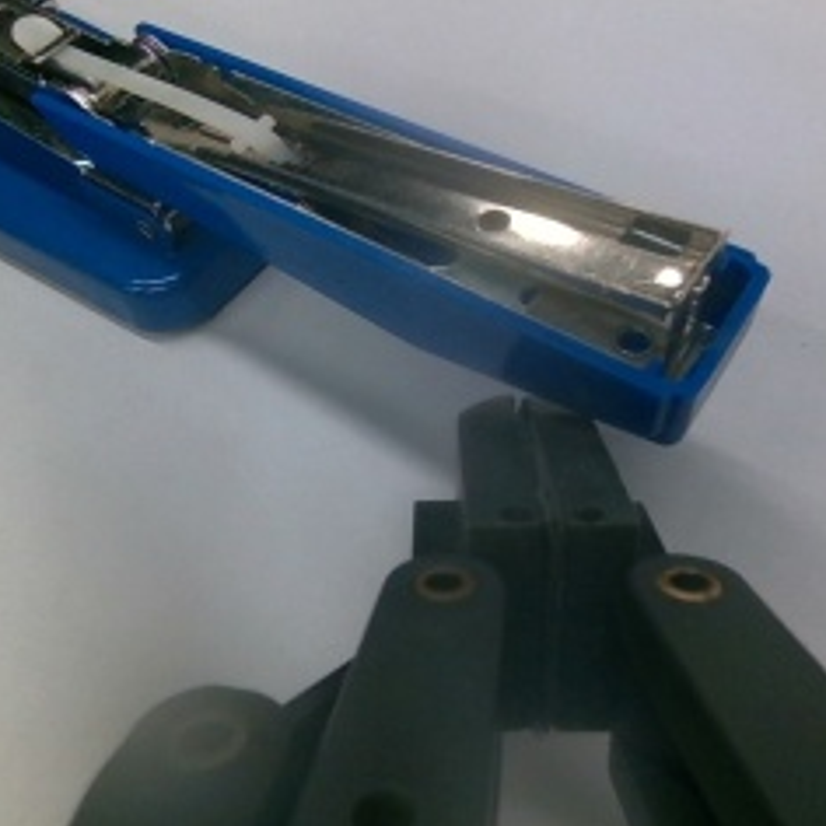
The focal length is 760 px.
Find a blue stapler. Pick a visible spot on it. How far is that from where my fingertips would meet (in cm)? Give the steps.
Where the fingertips would meet: at (510, 456), depth ≈ 11.2 cm
Blue stapler: at (155, 169), depth ≈ 11.5 cm
Ahead = object depth − fingertip depth = 11.5 − 11.2 = 0.3 cm
Right of the fingertips ≈ -5.4 cm
Down from the fingertips ≈ -4.3 cm
Straight-line distance = √(ahead² + right² + down²) = √(0.3² + (-5.4)² + (-4.3)²) = 6.9 cm
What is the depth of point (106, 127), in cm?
11.8
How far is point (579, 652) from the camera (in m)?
0.074
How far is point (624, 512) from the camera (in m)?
0.075
